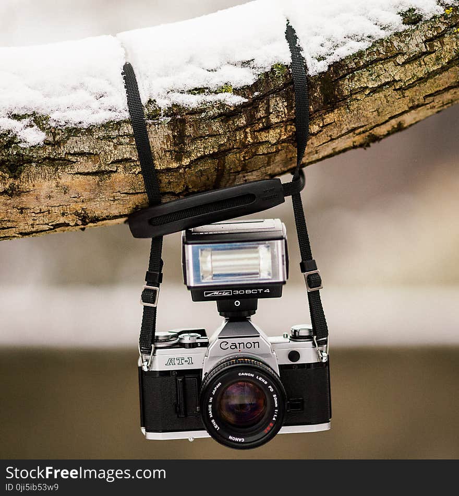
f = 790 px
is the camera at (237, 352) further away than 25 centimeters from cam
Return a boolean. true
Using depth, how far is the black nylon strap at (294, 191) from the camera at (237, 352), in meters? 0.122 meters
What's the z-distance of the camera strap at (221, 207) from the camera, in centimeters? 53.3 centimeters
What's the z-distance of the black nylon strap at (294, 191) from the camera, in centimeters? 55.7 centimeters
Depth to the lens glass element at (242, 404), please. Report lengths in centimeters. 57.6 centimeters
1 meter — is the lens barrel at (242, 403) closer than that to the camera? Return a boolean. true
